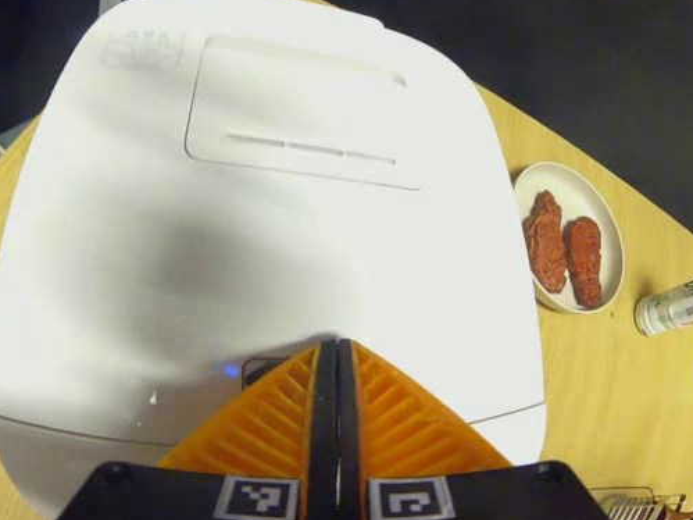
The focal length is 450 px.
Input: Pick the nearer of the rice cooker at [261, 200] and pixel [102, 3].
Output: The rice cooker at [261, 200]
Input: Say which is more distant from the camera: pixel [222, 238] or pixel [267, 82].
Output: Pixel [267, 82]
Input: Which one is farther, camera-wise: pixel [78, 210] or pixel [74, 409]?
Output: Pixel [78, 210]
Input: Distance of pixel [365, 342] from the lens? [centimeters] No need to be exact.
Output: 17cm
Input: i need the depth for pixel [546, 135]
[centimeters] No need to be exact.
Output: 56cm
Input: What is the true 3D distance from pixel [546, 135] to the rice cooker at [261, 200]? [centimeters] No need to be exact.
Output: 53cm
